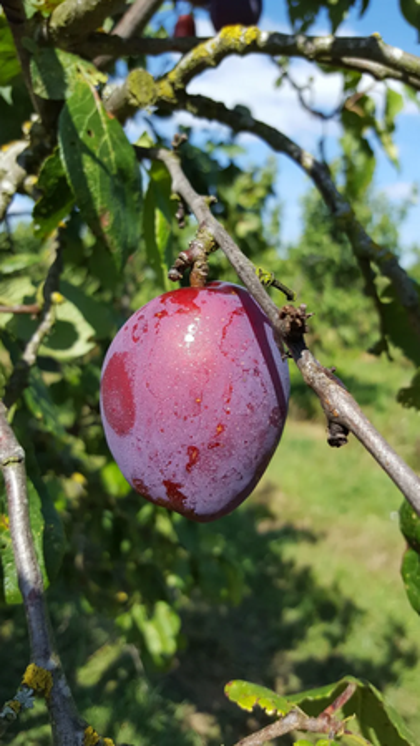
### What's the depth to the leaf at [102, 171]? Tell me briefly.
Maybe 24.8cm.

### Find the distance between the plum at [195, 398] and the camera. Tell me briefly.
The plum at [195, 398] sits about 20.0cm away.

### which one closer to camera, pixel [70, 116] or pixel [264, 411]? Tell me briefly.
Pixel [264, 411] is closer.

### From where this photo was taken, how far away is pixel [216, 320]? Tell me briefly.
20.3cm, roughly.

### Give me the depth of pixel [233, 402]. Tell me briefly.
Around 20.0cm.

